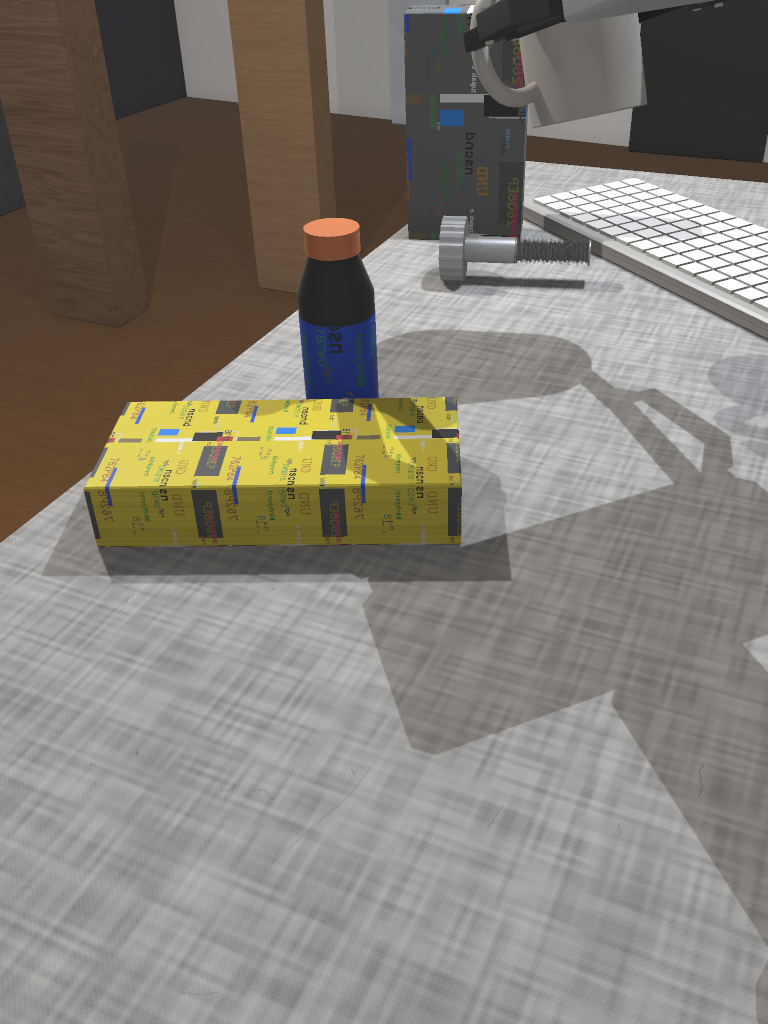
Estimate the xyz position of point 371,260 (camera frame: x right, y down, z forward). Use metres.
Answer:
(-0.010, -0.205, 0.821)

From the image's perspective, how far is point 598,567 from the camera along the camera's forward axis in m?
0.48

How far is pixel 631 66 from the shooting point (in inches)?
22.75

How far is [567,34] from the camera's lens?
567 millimetres

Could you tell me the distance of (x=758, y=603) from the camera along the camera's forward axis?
1.492 feet

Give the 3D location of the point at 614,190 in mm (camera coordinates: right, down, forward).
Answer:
(205, -286, 895)

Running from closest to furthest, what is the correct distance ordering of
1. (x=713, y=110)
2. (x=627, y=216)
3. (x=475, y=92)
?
(x=475, y=92) < (x=627, y=216) < (x=713, y=110)

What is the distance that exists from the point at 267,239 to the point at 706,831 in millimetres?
2270

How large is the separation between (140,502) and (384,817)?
8.17 inches

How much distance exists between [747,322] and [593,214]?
21.3 cm

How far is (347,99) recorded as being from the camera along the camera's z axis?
3.95 m

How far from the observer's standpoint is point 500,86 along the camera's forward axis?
58.1 cm

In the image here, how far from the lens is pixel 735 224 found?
0.81m

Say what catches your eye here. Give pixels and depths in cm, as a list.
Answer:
- bolt [497, 249]: 75.5 cm
- bottle [337, 314]: 54.3 cm

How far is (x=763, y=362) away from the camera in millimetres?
649

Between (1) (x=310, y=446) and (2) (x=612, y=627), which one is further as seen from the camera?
(1) (x=310, y=446)

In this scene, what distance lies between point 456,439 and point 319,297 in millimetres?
110

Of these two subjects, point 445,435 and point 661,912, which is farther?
point 445,435
